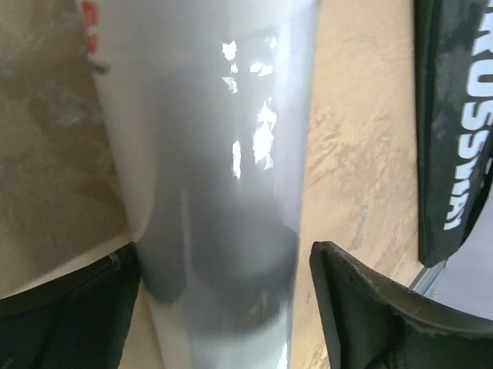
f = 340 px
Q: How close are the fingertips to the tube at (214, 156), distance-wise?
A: 5.5 centimetres
